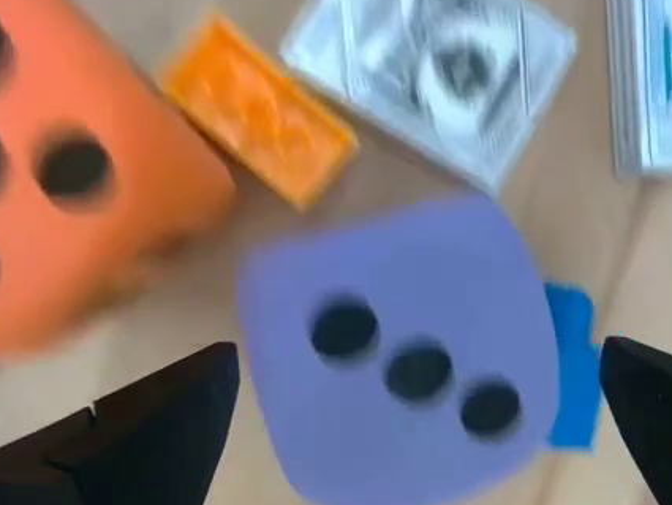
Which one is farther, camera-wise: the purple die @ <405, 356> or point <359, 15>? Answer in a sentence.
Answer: Point <359, 15> is farther.
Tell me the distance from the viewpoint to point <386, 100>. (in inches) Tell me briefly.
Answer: Around 7.1 in.
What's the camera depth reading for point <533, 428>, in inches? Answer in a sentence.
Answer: Point <533, 428> sits about 5.0 in away.
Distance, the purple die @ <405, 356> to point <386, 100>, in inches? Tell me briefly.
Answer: Around 3.8 in, point to point.
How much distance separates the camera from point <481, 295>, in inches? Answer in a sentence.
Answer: I'd say 4.9 in.
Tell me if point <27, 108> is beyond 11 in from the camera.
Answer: no
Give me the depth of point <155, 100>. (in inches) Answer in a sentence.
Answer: The depth is 5.1 in.
